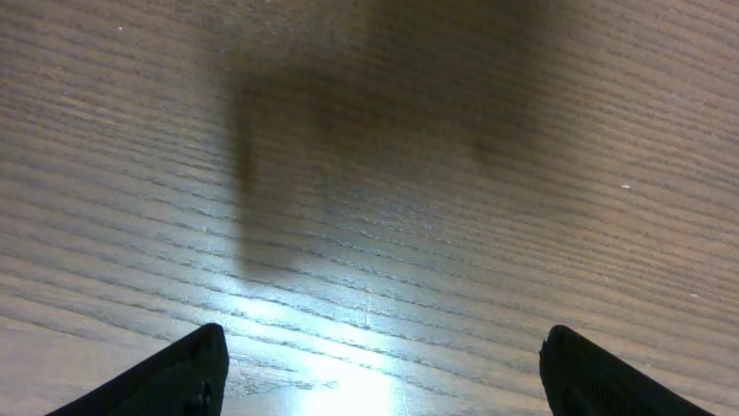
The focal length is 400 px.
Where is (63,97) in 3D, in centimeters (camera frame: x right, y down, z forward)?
(-9.6, -3.5, 12.7)

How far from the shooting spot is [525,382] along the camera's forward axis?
0.162 m

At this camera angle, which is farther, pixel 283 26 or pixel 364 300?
pixel 364 300

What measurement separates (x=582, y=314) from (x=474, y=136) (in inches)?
3.37

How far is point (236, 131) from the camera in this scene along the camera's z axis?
0.133 m

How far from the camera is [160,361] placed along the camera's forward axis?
7.5 cm

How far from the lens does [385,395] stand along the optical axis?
0.518 feet

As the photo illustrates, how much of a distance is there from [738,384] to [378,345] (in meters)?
0.163

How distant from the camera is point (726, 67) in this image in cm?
14.1

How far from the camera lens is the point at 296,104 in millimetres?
133

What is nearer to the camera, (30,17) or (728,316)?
(30,17)

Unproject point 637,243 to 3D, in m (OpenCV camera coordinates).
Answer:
(0.106, 0.014, 0.153)

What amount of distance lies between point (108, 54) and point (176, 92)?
0.022 meters

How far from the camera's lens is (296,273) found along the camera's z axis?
14.5 centimetres

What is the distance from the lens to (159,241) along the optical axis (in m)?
0.139

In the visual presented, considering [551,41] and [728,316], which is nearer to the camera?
[551,41]

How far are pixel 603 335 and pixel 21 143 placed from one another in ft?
0.725

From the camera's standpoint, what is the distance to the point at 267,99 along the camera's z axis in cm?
13.2

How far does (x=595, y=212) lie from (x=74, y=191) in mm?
184

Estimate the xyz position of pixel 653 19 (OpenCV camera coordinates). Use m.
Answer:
(0.100, -0.066, 0.135)

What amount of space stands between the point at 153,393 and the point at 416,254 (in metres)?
0.095
